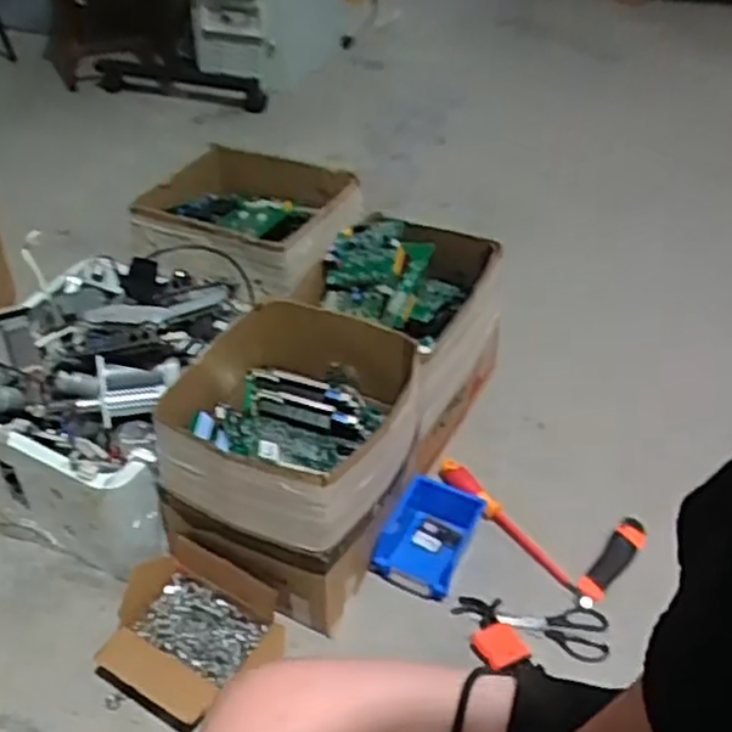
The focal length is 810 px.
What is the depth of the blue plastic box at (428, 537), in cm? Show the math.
Opposite edges: (448, 483), (402, 589)
True span parallel to the image plane: about 15.4 cm
Span in pixels = sqrt((448 - 402)^2 + (589 - 483)^2) = 116 px
Distance from the camera = focal length * true span / span in pixels = 810 * 15.4 / 116 = 107.5 cm
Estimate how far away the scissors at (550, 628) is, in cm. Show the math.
Opposite edges: (497, 612), (600, 662)
True span parallel to the image plane: about 14.0 cm
Span in pixels = sqrt((600 - 497)^2 + (662 - 612)^2) = 114 px
Distance from the camera = focal length * true span / span in pixels = 810 * 14.0 / 114 = 99.5 cm
